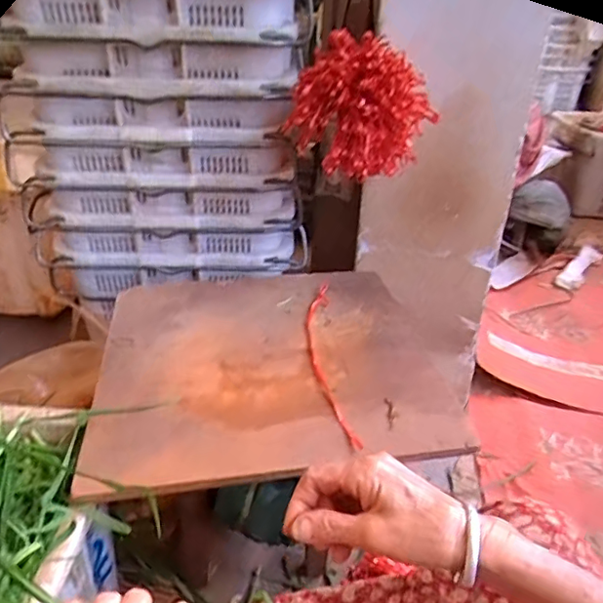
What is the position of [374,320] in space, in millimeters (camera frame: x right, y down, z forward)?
(115, 30, 861)

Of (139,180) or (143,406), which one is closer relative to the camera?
(143,406)

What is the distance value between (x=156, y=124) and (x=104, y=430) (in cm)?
62.7

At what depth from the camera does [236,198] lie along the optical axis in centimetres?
112.0

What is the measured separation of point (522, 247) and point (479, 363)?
4.282 feet

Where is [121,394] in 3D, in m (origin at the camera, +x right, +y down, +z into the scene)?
(-0.227, 0.117, 0.687)

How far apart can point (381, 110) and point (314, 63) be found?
5.91 inches

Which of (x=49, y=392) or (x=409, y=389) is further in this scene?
(x=49, y=392)

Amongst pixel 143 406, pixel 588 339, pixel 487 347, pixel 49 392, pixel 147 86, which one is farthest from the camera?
pixel 588 339

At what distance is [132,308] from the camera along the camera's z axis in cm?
86.2

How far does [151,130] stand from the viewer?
1033 mm

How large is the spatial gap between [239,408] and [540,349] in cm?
126.6

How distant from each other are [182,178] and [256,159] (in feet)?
0.49

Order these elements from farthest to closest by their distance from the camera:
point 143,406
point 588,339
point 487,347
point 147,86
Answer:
point 588,339 → point 487,347 → point 147,86 → point 143,406

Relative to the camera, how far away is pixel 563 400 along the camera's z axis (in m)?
1.40

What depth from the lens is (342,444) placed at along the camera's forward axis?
615 mm

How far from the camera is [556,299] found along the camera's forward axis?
76.73 inches

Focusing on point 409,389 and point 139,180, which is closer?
point 409,389

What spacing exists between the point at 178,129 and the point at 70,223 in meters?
0.30

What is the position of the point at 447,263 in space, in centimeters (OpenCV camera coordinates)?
(31.6, -8.1, 118.2)

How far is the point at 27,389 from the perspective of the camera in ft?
3.88

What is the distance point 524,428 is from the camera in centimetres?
123.5

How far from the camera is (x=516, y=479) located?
1090 millimetres
